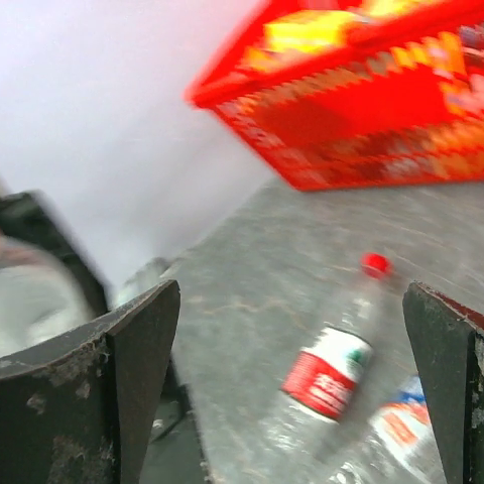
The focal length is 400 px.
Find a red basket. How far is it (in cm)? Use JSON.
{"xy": [435, 95], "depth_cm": 39.3}
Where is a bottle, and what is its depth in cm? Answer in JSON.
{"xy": [29, 301], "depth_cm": 23.8}
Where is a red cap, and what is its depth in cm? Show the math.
Location: (376, 266)
Edge pixels: (362, 265), (389, 265)
Span in pixels = 389 - 362 = 27 px
True span ≈ 3.1 cm
Distance = focal length × true span / span in pixels = 400 × 3.1 / 27 = 45.9 cm
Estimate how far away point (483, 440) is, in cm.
8.9
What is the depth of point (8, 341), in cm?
23.5
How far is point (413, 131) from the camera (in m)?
0.45
